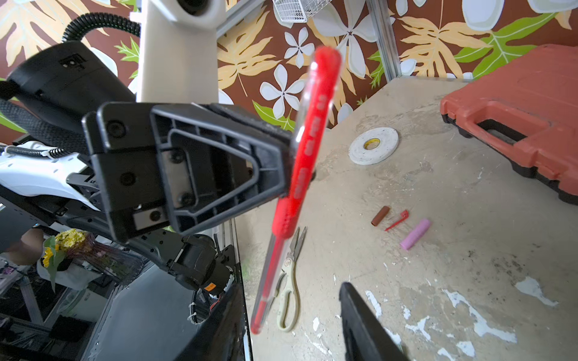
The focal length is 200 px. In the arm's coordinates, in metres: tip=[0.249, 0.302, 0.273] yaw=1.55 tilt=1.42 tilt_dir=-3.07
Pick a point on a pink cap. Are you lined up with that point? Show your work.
Pink cap: pixel (415, 234)
Going straight down, the gripper lands: below the picture
Offset right in the picture ≈ 0.096 m
Offset up in the picture ≈ 0.160 m
Picture right, in the arm's axes = (cos(yaw), sin(yaw)) = (cos(1.55), sin(1.55)) = (0.021, 1.000)
Picture up, in the arm's axes = (-sin(yaw), cos(yaw)) = (-1.000, 0.021)
Move = offset right * picture right + offset up * picture up = 0.096 * (0.021, 1.000) + 0.160 * (-1.000, 0.021) = (-0.158, 0.099) m
Goal = tip + move = (0.249, 0.302) + (-0.158, 0.099) = (0.091, 0.401) m
Length of the move = sqrt((-0.158)^2 + 0.099^2) = 0.186 m
Lined up (within 0.02 m)? 0.186 >= 0.02, so no
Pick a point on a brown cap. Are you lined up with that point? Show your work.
Brown cap: pixel (380, 215)
Going straight down, the gripper lands: below the picture
Offset right in the picture ≈ 0.060 m
Offset up in the picture ≈ 0.219 m
Picture right, in the arm's axes = (cos(yaw), sin(yaw)) = (cos(1.55), sin(1.55)) = (0.021, 1.000)
Picture up, in the arm's axes = (-sin(yaw), cos(yaw)) = (-1.000, 0.021)
Move = offset right * picture right + offset up * picture up = 0.060 * (0.021, 1.000) + 0.219 * (-1.000, 0.021) = (-0.218, 0.065) m
Goal = tip + move = (0.249, 0.302) + (-0.218, 0.065) = (0.031, 0.367) m
Length of the move = sqrt((-0.218)^2 + 0.065^2) = 0.227 m
Lined up (within 0.02 m)? 0.227 >= 0.02, so no
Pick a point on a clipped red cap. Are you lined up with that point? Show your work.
Clipped red cap: pixel (405, 215)
Going straight down, the gripper lands: below the picture
Offset right in the picture ≈ 0.099 m
Offset up in the picture ≈ 0.204 m
Picture right, in the arm's axes = (cos(yaw), sin(yaw)) = (cos(1.55), sin(1.55)) = (0.021, 1.000)
Picture up, in the arm's axes = (-sin(yaw), cos(yaw)) = (-1.000, 0.021)
Move = offset right * picture right + offset up * picture up = 0.099 * (0.021, 1.000) + 0.204 * (-1.000, 0.021) = (-0.202, 0.103) m
Goal = tip + move = (0.249, 0.302) + (-0.202, 0.103) = (0.047, 0.405) m
Length of the move = sqrt((-0.202)^2 + 0.103^2) = 0.227 m
Lined up (within 0.02 m)? 0.227 >= 0.02, so no
